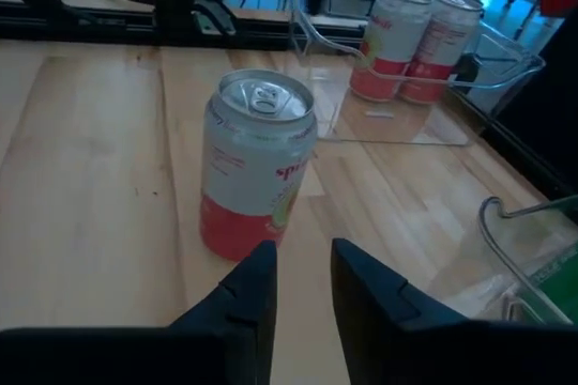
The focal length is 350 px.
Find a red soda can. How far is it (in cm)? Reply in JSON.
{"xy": [400, 16], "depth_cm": 37.4}
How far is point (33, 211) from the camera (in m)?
0.26
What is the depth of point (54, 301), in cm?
21.7
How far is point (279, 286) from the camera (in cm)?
24.9
